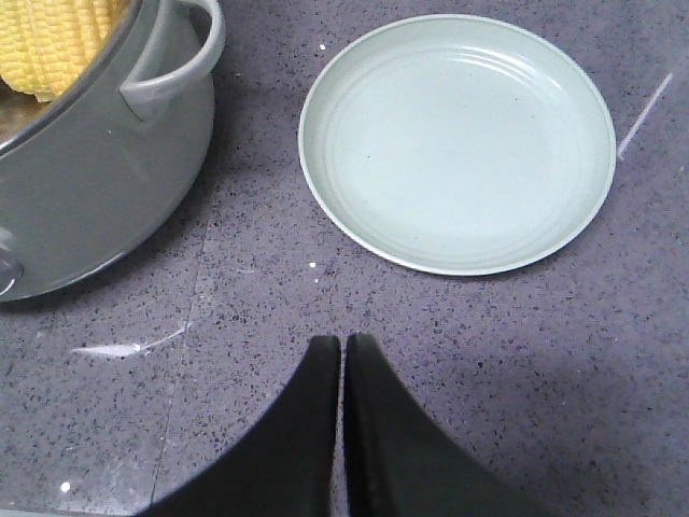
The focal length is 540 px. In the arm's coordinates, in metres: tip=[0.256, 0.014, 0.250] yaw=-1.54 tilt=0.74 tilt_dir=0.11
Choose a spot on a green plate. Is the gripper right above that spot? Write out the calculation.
Green plate: pixel (458, 141)
Going straight down, the gripper lands at: (361, 418)
Offset right in the picture ≈ 0.063 m
Offset up in the picture ≈ 0.175 m
Picture right, in the arm's axes = (cos(yaw), sin(yaw)) = (cos(-1.54), sin(-1.54)) = (0.031, -1.000)
Picture up, in the arm's axes = (-sin(yaw), cos(yaw)) = (1.000, 0.031)
Move = offset right × picture right + offset up × picture up = 0.063 × (0.031, -1.000) + 0.175 × (1.000, 0.031) = (0.177, -0.058) m
Goal = tip + move = (0.256, 0.014) + (0.177, -0.058) = (0.433, -0.044) m
Distance to move = √(0.177² + (-0.058)²) = 0.186 m
Lined up (within 0.02 m)? 0.186 ≥ 0.02, so no
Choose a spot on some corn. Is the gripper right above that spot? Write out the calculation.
Corn: pixel (59, 41)
Going straight down, the gripper lands at: (361, 418)
Offset right in the picture ≈ -0.147 m
Offset up in the picture ≈ 0.171 m
Picture right, in the arm's axes = (cos(yaw), sin(yaw)) = (cos(-1.54), sin(-1.54)) = (0.031, -1.000)
Picture up, in the arm's axes = (-sin(yaw), cos(yaw)) = (1.000, 0.031)
Move = offset right × picture right + offset up × picture up = -0.147 × (0.031, -1.000) + 0.171 × (1.000, 0.031) = (0.166, 0.152) m
Goal = tip + move = (0.256, 0.014) + (0.166, 0.152) = (0.422, 0.166) m
Distance to move = √(0.166² + 0.152²) = 0.225 m
Lined up (within 0.02 m)? 0.225 ≥ 0.02, so no
